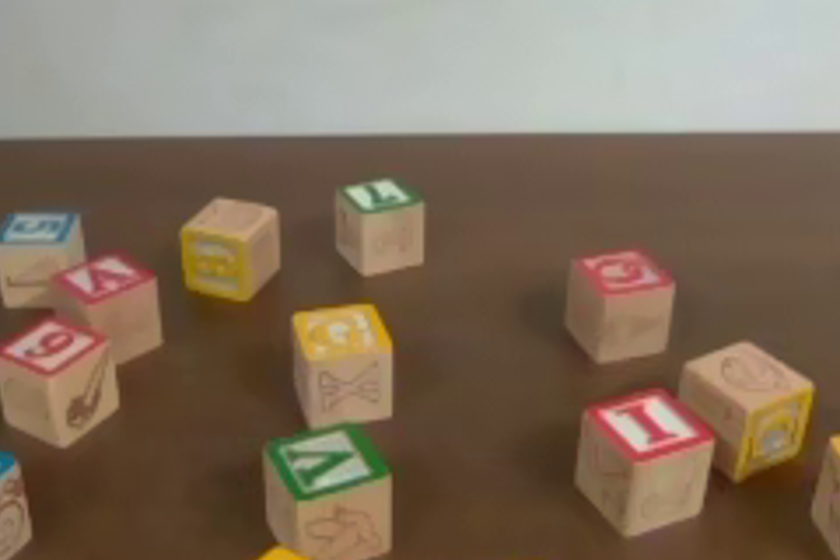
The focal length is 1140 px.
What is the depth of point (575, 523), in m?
0.36
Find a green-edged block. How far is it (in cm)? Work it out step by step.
Pixel: (323, 460)
Opposite edges: (278, 474), (376, 449)
Apparent size = sqrt((376 - 278)^2 + (474 - 449)^2) = 101 px
Physical size: about 3.1 cm
Depth = focal length * physical size / apparent size = 1140 * 3.1 / 101 = 35.0 cm
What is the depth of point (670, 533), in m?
0.36
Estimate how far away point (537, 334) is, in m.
0.46
